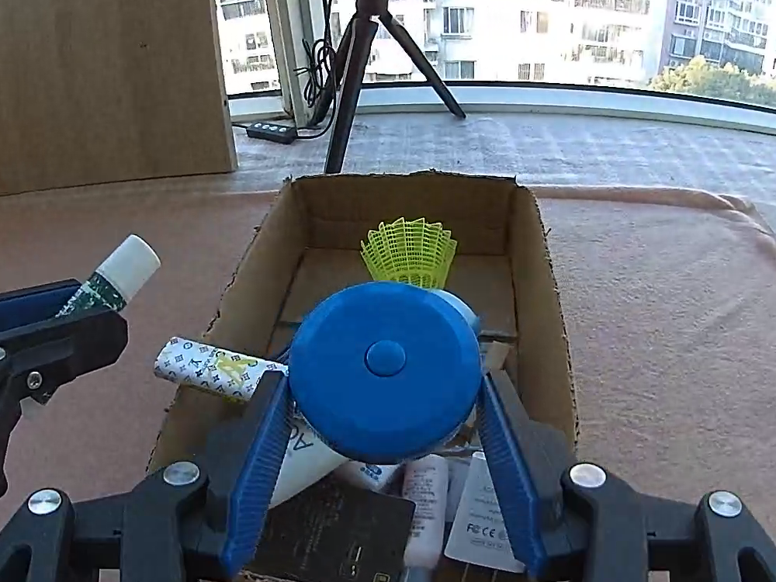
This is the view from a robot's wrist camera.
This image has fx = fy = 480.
Measured side to side, is the blue round disc case near column 386, row 374 larger than 2 centimetres?
=> Yes
Distance of the blue round disc case near column 386, row 374 from the lens in cm? Write numbers in words.
=> Eleven centimetres
Next: the white bottle near column 425, row 483 or the tripod near column 351, row 56, which is closer to the camera?
=> The white bottle
